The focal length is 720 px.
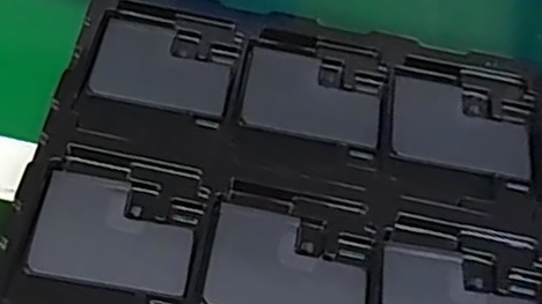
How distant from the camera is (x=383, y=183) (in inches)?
18.07

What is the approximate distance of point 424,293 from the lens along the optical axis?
423 mm

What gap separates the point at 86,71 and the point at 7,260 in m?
0.15

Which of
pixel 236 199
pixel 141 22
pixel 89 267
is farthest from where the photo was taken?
pixel 141 22

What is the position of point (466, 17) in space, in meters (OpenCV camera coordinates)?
(0.156, -0.108, 0.619)

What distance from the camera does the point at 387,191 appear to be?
455 mm

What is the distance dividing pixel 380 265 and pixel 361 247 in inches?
0.58

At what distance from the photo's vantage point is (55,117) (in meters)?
0.45

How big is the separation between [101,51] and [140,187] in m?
0.11

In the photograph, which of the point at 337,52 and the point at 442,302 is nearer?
the point at 442,302

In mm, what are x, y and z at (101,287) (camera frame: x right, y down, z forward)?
(-94, 75, 389)

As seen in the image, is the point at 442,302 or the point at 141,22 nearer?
the point at 442,302

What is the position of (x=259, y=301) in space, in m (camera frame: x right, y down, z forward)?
(-0.006, 0.084, 0.403)

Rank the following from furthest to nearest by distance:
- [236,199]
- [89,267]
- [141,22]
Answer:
[141,22] → [236,199] → [89,267]

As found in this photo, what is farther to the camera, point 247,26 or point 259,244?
point 247,26

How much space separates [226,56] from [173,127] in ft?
0.24

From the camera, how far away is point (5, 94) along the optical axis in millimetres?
510

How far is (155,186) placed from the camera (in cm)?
43.0

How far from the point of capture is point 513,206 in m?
0.47

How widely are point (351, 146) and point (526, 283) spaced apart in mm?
132

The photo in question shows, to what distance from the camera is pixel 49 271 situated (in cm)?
38.7

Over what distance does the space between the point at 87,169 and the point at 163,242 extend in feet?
0.22

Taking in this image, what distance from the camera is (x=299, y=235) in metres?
0.43
